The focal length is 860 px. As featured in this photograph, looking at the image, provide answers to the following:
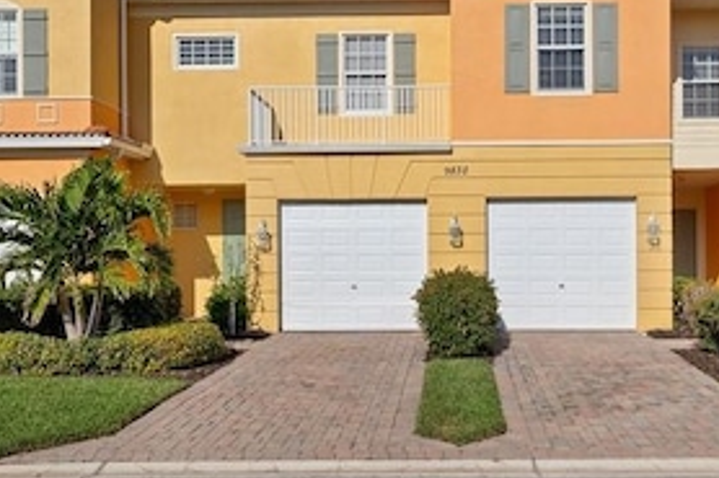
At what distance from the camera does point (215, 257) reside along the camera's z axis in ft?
60.6

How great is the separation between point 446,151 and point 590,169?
2.63 metres

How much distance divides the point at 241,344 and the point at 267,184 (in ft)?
10.2

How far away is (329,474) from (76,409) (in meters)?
3.31

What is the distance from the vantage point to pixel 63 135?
16.0 m

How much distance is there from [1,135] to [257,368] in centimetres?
763

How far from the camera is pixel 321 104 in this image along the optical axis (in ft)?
56.3

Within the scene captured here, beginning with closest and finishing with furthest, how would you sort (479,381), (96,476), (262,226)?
(96,476) → (479,381) → (262,226)

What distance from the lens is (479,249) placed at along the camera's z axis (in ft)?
50.4

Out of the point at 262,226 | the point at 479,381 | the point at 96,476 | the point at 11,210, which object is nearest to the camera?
the point at 96,476

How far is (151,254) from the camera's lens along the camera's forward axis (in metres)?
12.7

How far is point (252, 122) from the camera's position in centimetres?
1652

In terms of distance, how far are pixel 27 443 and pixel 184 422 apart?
4.84 feet

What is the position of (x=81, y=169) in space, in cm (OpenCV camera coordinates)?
(-387, -96, 1263)

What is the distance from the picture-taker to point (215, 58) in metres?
18.0

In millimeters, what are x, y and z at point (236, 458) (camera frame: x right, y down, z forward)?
(-995, 1823, 7170)

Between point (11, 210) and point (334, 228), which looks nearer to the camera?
point (11, 210)

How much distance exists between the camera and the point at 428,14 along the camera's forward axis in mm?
17308

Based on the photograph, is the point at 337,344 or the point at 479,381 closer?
the point at 479,381

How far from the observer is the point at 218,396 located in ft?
32.3

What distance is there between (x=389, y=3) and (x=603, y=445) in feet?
39.5

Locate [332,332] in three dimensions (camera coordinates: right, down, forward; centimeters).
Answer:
(-45, 169, 1552)
